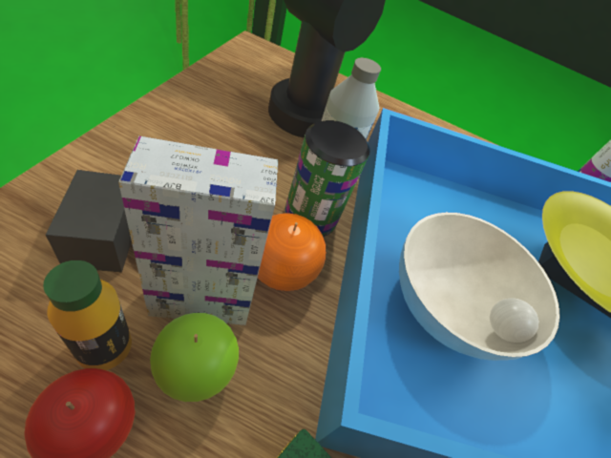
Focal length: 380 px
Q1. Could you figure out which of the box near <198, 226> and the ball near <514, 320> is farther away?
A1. the ball

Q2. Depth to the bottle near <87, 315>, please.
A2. 24.5 cm

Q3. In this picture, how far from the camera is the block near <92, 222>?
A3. 33.1 cm

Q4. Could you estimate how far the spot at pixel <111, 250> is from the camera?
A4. 33.5 cm

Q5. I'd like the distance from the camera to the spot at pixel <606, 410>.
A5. 38.7 cm

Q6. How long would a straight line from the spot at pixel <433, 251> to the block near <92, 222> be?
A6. 35.6 cm

